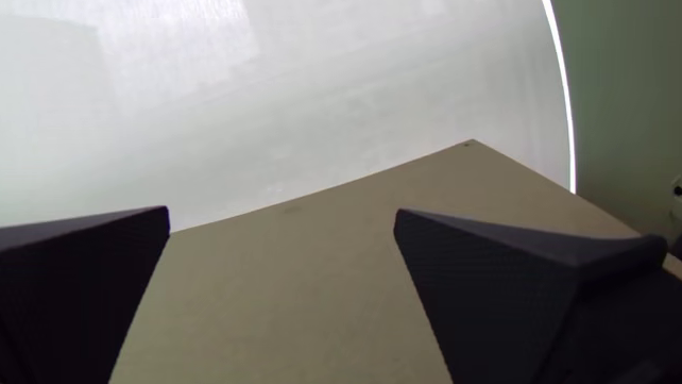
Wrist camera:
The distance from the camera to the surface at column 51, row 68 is 47.7 cm.
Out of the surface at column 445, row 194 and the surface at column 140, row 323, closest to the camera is the surface at column 140, row 323.
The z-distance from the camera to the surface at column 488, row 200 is 39.0 cm.
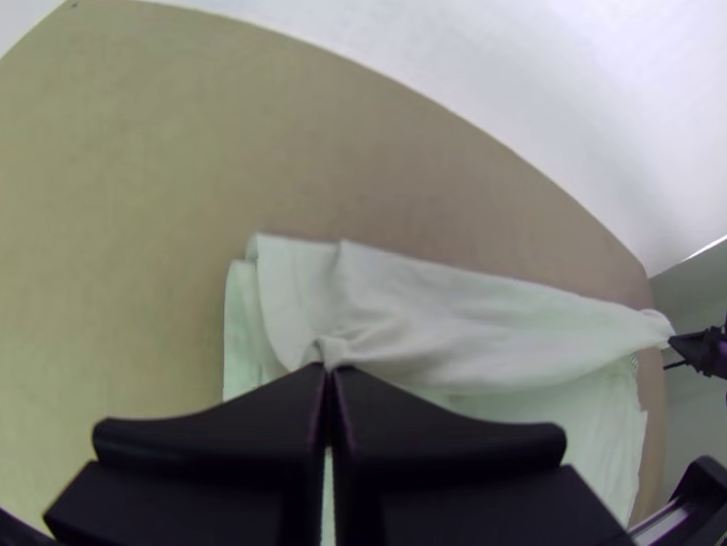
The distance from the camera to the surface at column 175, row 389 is 15.1 cm.
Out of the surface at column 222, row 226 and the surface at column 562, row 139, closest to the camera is the surface at column 222, row 226.
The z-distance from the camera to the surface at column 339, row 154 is 26.4 cm.
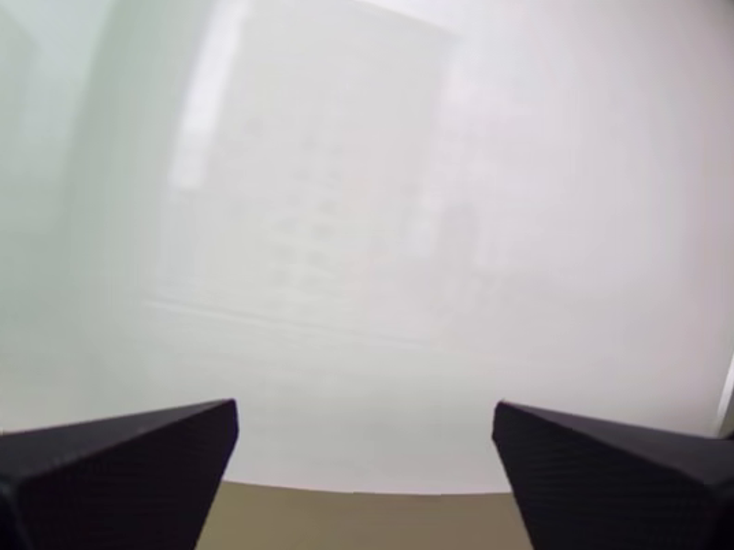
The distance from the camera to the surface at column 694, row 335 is 82.8 cm.
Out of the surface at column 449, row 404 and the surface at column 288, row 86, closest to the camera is the surface at column 288, row 86.
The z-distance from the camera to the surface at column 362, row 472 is 61.9 cm.
